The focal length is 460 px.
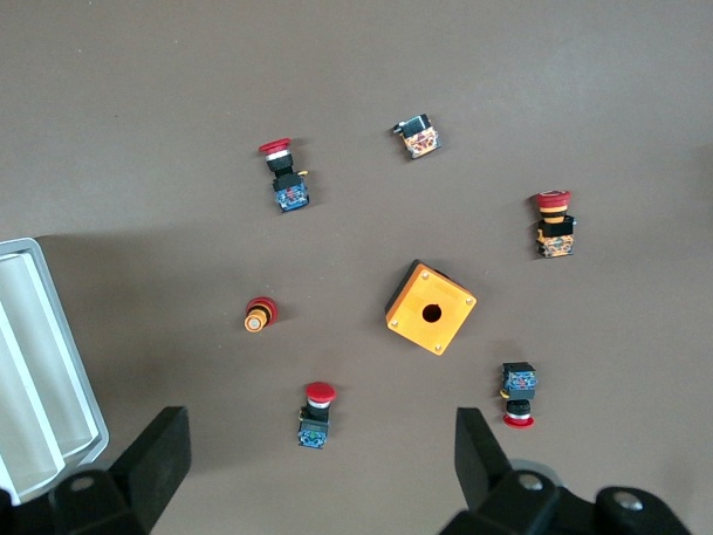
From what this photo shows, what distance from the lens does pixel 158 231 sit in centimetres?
54.2

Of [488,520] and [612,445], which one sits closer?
[488,520]

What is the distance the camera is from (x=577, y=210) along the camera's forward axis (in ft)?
1.770

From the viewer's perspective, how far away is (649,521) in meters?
0.090

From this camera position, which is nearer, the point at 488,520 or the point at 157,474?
the point at 488,520

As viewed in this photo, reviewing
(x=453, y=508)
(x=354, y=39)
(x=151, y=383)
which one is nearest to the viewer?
(x=354, y=39)

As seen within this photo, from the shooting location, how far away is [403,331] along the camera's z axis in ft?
1.655

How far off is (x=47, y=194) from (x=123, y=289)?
139 millimetres

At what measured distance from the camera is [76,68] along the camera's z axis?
50.4 centimetres

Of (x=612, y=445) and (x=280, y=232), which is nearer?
(x=280, y=232)

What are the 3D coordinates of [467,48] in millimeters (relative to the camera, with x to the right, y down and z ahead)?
(124, -244, 502)

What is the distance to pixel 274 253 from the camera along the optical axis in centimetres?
54.9

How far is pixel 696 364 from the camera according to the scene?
58.2 cm

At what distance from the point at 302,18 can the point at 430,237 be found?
0.283 meters

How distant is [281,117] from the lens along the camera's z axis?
0.516 m

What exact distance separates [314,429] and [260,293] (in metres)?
0.182

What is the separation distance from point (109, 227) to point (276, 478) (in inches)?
15.32

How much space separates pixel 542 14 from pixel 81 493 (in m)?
0.579

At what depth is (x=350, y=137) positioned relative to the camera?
0.521m

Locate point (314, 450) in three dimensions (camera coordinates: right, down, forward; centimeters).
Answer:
(-5.6, 24.4, 60.5)

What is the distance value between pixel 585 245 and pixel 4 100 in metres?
0.696

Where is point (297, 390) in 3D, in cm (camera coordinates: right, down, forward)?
(-7.5, 15.9, 58.6)

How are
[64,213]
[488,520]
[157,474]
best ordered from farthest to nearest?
1. [64,213]
2. [157,474]
3. [488,520]
